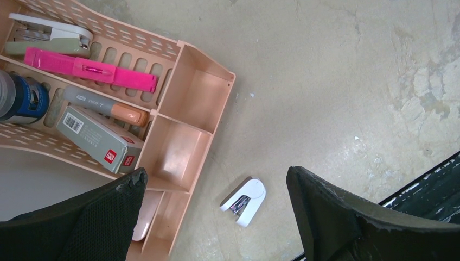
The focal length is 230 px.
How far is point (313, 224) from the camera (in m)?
0.117
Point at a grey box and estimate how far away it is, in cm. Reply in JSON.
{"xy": [97, 138], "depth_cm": 25.8}
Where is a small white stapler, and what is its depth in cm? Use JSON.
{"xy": [245, 201], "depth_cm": 31.2}
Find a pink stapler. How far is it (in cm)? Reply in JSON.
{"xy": [92, 69], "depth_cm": 30.3}
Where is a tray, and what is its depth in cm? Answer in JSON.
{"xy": [190, 98], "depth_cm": 33.5}
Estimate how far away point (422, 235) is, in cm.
5.1
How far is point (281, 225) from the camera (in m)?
0.333
